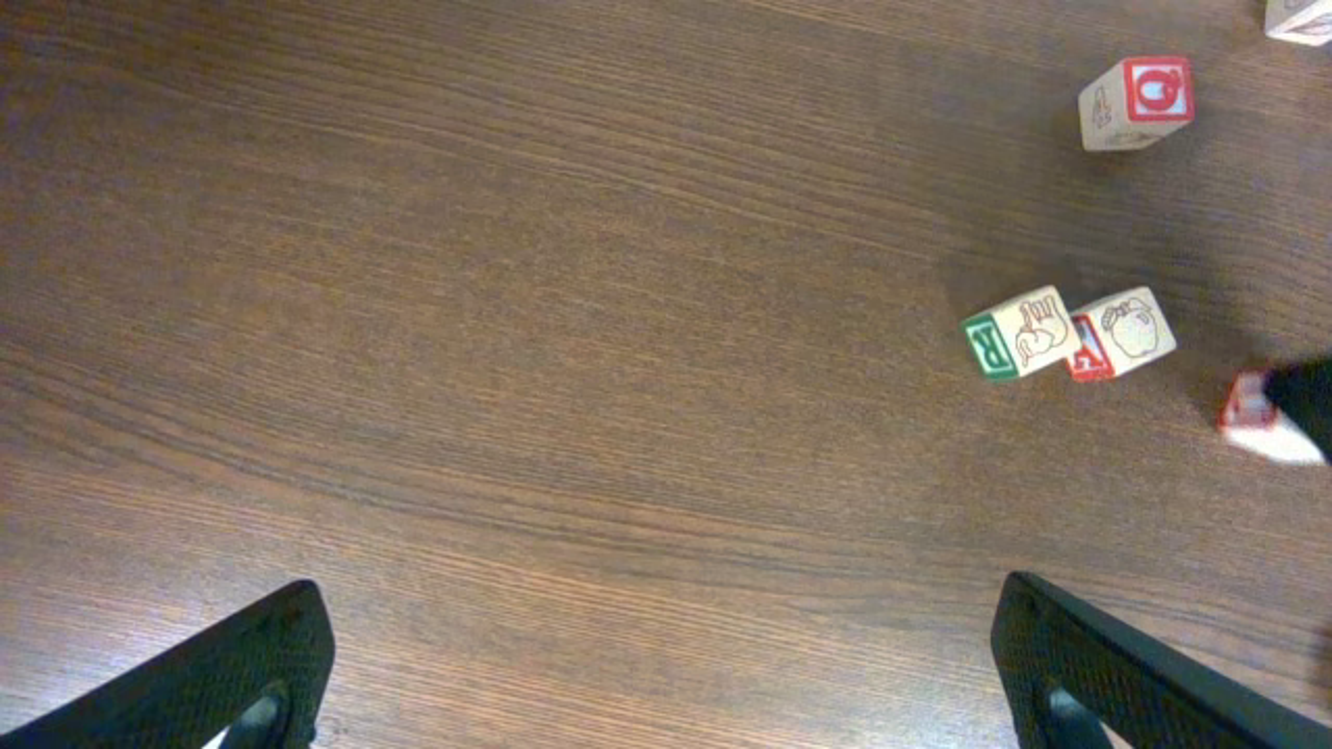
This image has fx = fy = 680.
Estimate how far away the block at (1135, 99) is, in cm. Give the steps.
Physical size: about 4.2 cm
Opposite edges: (1132, 58), (1139, 149)
Apparent size = sqrt((1139 - 1132)^2 + (149 - 58)^2) = 91 px
Distance from the camera = focal length * physical size / apparent size = 680 * 4.2 / 91 = 31.4 cm
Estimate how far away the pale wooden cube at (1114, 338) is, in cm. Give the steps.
Physical size: about 3.2 cm
Opposite edges: (1099, 302), (1129, 371)
Apparent size = sqrt((1129 - 1099)^2 + (371 - 302)^2) = 75 px
Distance from the camera = focal length * physical size / apparent size = 680 * 3.2 / 75 = 29.0 cm
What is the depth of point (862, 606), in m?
0.302
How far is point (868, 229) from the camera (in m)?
0.317
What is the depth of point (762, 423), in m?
0.307
